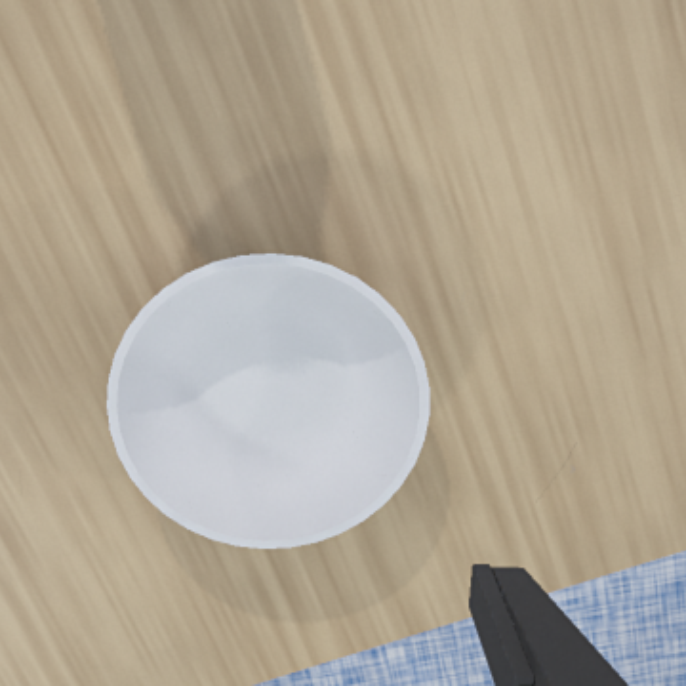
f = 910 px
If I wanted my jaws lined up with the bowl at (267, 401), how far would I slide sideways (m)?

0.011 to the right

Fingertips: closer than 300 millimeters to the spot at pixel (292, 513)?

Yes

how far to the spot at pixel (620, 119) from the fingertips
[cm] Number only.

21.6

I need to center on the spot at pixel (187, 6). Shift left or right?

left

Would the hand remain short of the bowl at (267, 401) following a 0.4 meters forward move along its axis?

No

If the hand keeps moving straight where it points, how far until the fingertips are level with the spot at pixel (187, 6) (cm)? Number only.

17.8

